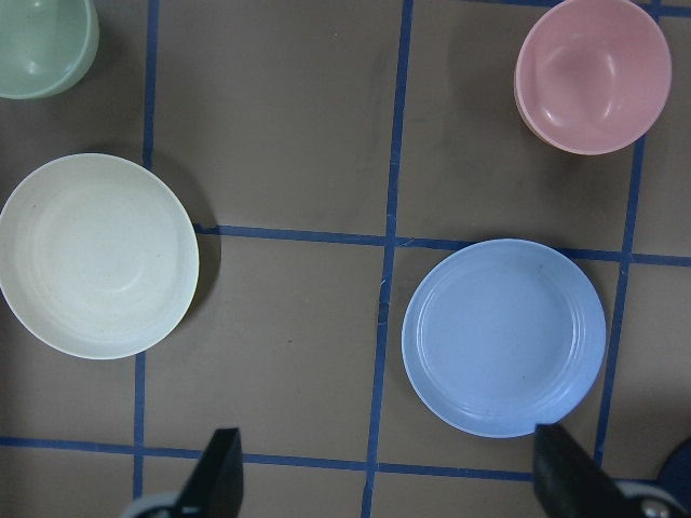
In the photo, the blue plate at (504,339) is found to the right of the gripper.
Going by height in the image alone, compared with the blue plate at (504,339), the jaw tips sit lower.
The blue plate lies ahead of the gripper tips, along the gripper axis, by 351 millimeters.
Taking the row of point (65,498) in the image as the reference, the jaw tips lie above it.
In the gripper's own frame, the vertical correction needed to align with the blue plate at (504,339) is 64 millimeters down.
